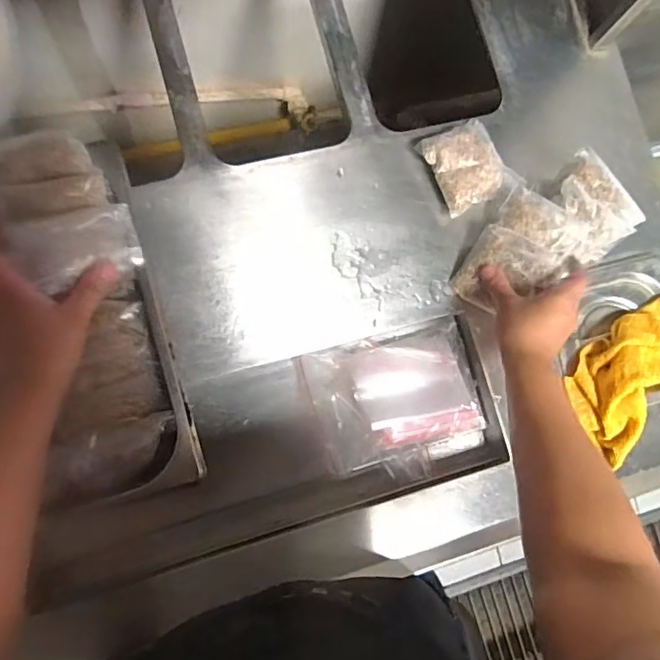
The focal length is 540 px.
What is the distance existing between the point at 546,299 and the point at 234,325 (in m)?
0.304

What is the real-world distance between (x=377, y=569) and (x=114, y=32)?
86.1 centimetres

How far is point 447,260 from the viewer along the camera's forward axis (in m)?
0.598

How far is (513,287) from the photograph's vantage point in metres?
0.549

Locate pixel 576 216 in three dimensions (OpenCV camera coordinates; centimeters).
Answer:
(25.6, -11.7, 56.9)

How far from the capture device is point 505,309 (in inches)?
20.57

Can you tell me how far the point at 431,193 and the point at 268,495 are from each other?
376 millimetres

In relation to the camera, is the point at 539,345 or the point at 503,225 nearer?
the point at 539,345

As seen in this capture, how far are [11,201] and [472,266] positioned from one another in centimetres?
43.7

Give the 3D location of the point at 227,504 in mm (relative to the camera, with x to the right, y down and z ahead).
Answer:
(-110, 189, 569)

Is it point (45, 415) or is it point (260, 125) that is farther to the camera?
point (260, 125)

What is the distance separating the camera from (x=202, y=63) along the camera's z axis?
95.7 cm

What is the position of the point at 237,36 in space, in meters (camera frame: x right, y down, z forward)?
(-0.156, -0.493, 0.940)

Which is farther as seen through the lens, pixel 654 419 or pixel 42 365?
pixel 654 419

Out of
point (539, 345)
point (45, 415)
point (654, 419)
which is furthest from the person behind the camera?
point (654, 419)

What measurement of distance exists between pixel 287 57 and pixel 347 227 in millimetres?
638

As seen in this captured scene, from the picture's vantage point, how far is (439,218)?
612mm

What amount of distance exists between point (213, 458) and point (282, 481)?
78 mm

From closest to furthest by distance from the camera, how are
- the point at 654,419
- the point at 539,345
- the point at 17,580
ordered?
the point at 17,580, the point at 539,345, the point at 654,419

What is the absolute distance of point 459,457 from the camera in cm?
59.5

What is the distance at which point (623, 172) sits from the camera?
0.643 metres

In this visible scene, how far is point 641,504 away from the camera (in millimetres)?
1458

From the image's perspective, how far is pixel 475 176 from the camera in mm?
583
